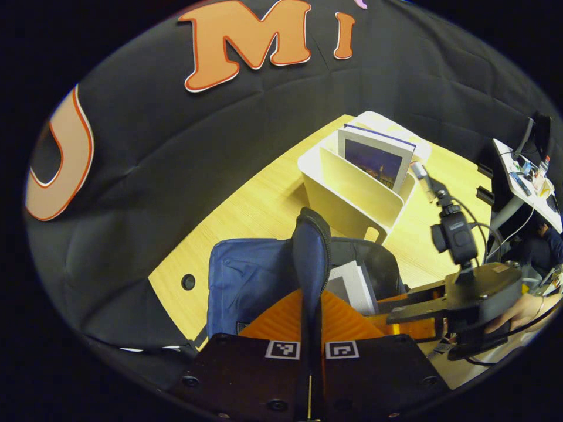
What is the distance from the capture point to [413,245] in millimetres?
386

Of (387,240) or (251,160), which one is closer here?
(387,240)

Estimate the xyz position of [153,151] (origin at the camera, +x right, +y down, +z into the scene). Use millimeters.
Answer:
(-269, -137, 303)

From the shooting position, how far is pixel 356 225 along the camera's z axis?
0.380m

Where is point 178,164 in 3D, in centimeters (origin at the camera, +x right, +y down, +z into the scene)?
(-24.2, -12.2, 37.8)

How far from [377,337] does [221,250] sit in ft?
1.208

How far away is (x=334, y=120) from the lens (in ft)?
2.514

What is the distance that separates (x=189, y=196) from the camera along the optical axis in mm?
473

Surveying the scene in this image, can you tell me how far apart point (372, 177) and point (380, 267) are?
0.217 metres

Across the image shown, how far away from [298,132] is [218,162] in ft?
1.145

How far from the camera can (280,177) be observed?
24.83 inches

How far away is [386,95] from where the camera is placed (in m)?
0.754

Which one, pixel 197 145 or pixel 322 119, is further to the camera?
pixel 322 119

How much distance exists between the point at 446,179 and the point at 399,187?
33.3cm

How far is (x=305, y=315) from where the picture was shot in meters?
0.096

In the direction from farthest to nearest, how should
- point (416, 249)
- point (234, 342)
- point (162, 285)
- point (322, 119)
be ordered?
1. point (322, 119)
2. point (162, 285)
3. point (416, 249)
4. point (234, 342)

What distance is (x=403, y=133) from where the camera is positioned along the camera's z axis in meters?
0.425
